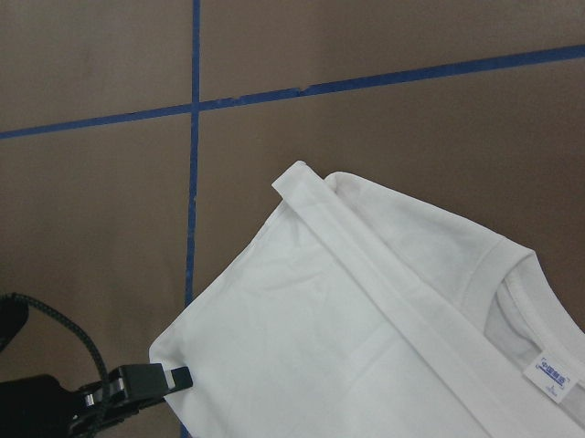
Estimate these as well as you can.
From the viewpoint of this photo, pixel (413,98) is 370 mm away.
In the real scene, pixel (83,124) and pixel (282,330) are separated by 372 mm, point to point.
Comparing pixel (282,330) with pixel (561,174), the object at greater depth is pixel (282,330).
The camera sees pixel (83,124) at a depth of 543 mm.
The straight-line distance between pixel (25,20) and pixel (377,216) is 589 mm.
